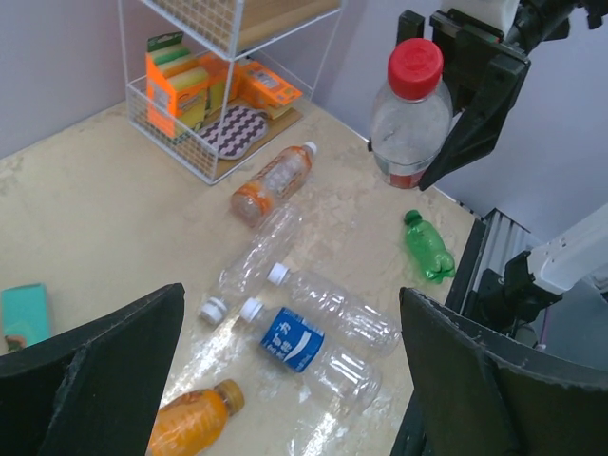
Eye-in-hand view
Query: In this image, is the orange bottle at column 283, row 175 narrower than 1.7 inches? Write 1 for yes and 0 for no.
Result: 0
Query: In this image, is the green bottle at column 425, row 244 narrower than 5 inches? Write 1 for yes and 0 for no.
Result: 1
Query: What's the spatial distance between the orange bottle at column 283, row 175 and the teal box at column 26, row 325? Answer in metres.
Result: Best guess: 0.405 metres.
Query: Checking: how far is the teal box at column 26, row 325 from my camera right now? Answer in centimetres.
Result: Maybe 39.8 centimetres.
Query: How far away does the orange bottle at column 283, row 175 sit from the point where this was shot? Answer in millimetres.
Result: Looks like 633 millimetres.
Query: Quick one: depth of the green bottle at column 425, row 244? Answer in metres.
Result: Looks like 0.674 metres.
